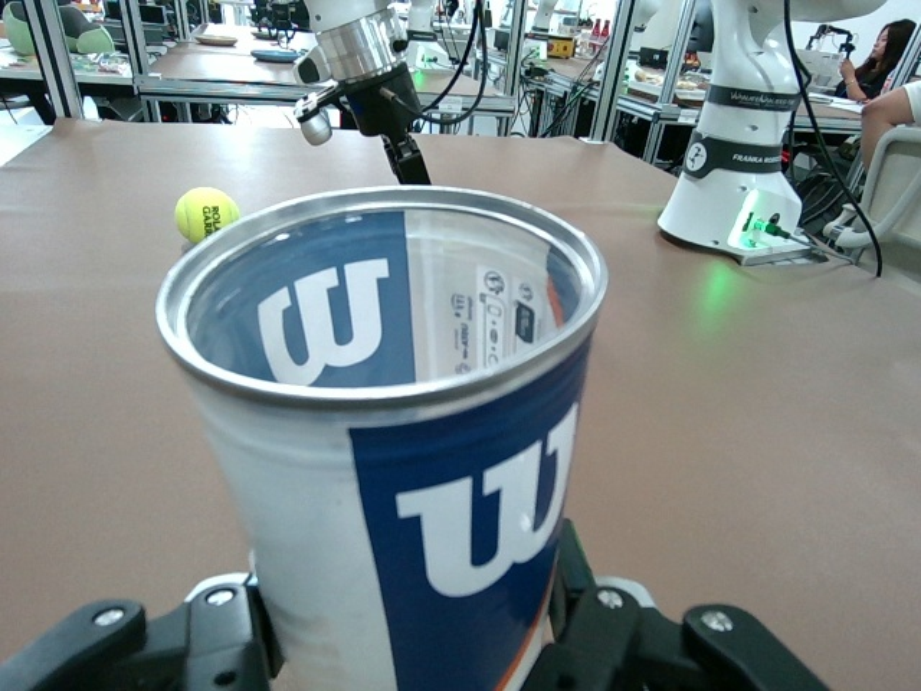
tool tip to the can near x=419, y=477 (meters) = 0.088
